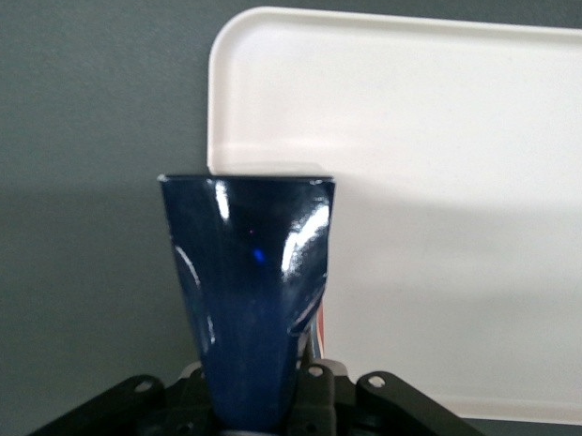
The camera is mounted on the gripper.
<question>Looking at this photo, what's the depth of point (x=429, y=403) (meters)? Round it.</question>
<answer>0.10</answer>
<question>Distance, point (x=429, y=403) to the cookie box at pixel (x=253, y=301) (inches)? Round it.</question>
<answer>2</answer>
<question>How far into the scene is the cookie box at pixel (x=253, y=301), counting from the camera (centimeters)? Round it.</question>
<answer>9</answer>
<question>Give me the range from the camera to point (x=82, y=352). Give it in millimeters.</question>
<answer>250</answer>
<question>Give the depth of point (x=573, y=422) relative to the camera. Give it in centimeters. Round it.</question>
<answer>25</answer>
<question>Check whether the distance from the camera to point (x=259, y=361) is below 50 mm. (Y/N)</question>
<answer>N</answer>
